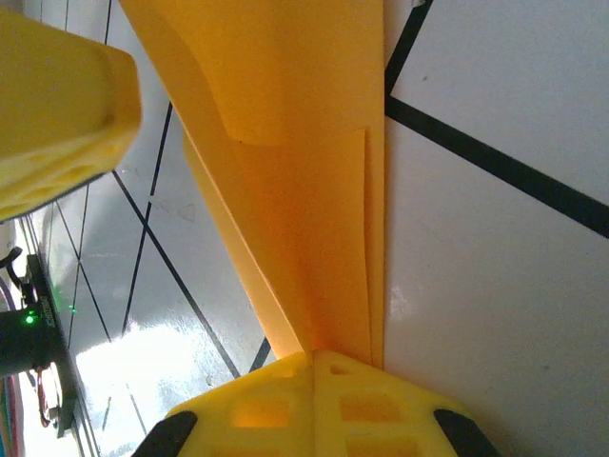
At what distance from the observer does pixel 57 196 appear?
0.100m

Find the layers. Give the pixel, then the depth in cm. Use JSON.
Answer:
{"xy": [286, 143], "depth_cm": 9.8}

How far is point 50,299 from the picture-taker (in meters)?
0.383

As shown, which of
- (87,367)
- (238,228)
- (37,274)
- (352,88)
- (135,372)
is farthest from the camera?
(37,274)

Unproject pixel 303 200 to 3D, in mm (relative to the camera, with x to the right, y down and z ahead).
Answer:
(0, -8, 96)

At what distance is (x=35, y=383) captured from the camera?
1.267 feet

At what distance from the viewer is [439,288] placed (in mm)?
75

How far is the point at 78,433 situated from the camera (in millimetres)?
319

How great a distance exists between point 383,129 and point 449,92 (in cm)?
1.5

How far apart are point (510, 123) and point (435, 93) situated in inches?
0.62

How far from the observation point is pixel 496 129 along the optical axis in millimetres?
65

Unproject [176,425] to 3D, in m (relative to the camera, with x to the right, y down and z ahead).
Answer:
(-0.021, 0.031, 0.060)

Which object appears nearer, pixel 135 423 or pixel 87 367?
pixel 135 423

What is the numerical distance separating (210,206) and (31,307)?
1.155 feet

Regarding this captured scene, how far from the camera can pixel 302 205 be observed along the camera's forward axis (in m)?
0.096

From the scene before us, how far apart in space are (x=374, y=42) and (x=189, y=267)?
0.360ft

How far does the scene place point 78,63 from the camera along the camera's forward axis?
0.063 m
